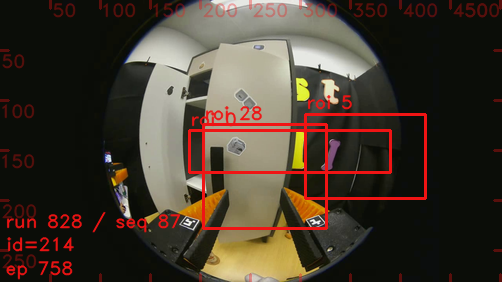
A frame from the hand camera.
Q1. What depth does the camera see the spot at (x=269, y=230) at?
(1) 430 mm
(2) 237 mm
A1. 1

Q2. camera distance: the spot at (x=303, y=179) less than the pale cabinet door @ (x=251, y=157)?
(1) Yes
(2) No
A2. 2

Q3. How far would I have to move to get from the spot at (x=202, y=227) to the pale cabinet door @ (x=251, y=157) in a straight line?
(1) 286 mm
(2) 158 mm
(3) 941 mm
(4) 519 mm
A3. 1

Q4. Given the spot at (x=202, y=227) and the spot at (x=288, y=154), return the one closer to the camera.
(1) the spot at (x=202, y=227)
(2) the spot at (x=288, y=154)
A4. 1

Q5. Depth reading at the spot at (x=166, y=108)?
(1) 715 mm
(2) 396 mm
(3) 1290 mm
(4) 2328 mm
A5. 2

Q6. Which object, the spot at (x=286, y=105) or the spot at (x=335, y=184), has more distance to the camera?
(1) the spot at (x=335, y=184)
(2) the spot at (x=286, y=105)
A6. 1

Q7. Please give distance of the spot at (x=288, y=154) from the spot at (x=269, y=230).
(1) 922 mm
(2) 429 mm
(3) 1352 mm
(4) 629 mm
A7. 2

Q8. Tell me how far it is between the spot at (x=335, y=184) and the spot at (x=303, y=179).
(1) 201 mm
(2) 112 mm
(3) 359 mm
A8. 3

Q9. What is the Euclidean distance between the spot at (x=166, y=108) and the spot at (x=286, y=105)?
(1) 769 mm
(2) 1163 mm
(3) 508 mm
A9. 3

